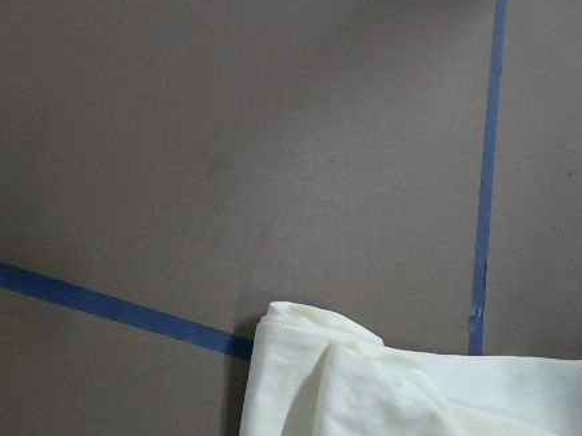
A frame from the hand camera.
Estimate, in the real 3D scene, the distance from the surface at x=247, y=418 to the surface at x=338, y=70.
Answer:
About 20.8 cm.
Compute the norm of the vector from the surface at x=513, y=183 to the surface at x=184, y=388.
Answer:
Somewhere around 26.0 cm.
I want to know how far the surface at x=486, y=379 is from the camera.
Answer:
Around 35.3 cm.
